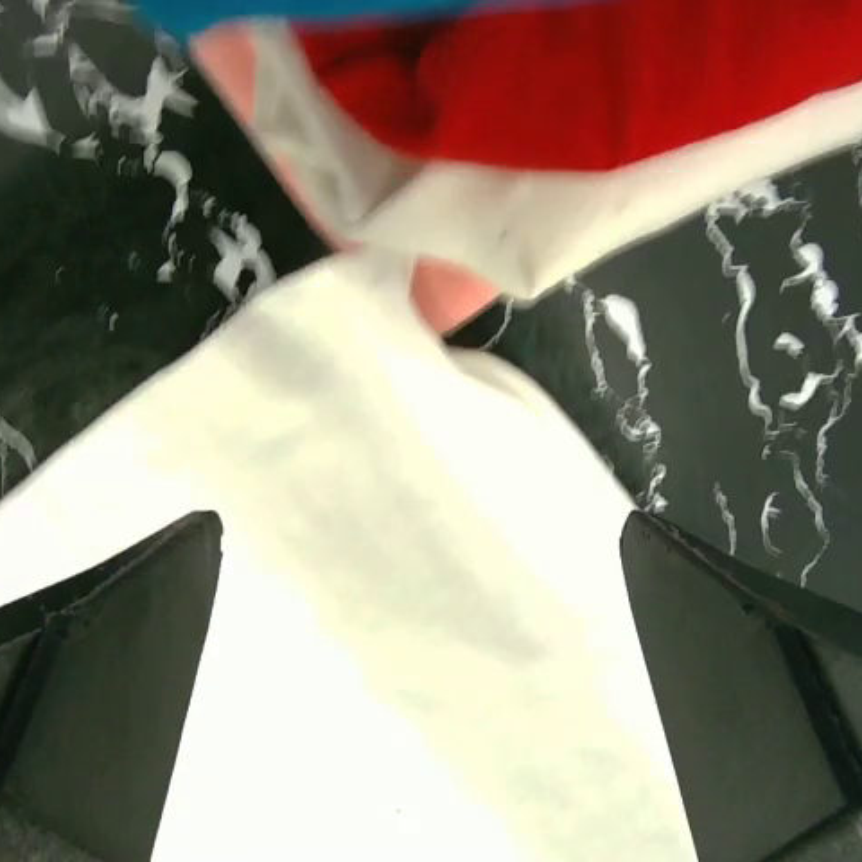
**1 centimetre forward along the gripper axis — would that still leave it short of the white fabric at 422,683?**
yes

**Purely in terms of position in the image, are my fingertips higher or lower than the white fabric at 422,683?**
higher

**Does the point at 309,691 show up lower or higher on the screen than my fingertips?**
lower

